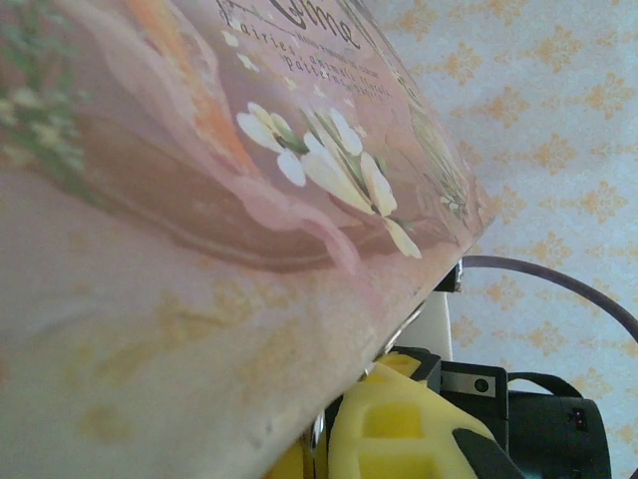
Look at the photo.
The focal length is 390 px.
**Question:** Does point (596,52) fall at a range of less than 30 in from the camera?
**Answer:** Yes.

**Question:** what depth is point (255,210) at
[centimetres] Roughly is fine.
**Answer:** 7

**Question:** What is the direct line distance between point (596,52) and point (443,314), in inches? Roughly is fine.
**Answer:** 21

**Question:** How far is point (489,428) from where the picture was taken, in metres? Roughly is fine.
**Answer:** 0.17

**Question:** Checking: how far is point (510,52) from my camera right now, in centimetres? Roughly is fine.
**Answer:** 55

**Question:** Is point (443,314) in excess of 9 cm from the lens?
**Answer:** Yes.

